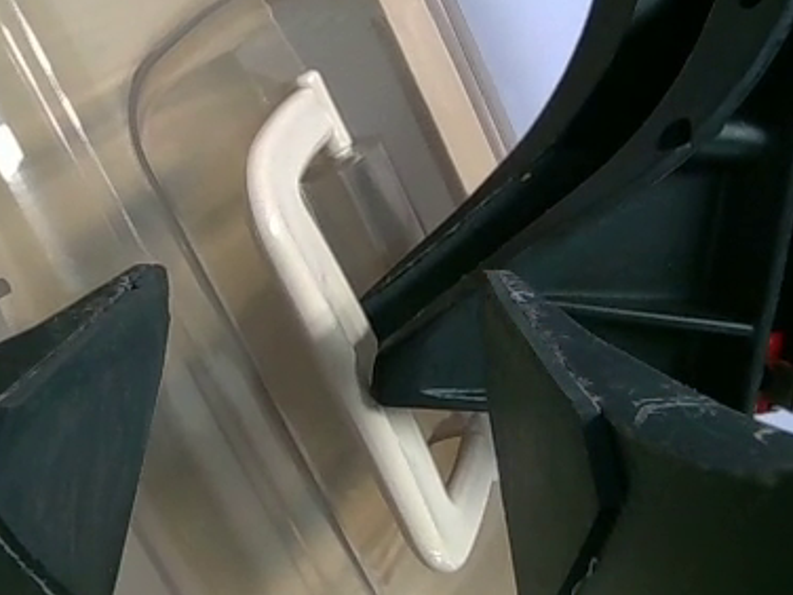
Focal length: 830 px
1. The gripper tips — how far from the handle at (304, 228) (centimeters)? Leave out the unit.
3.3
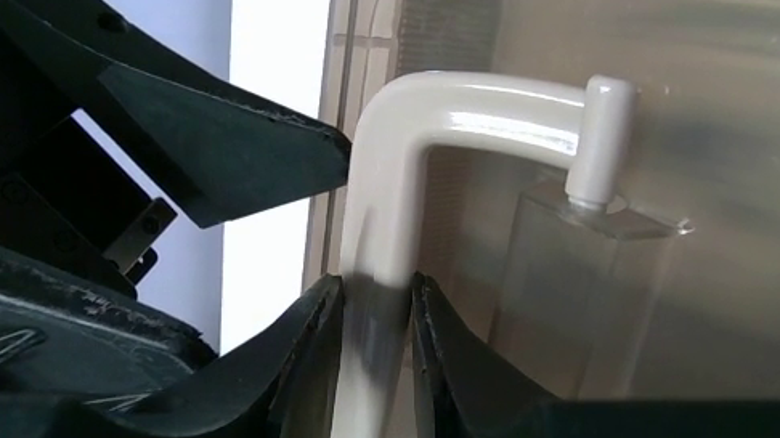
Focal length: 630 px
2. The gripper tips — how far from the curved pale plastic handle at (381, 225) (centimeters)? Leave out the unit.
1.9
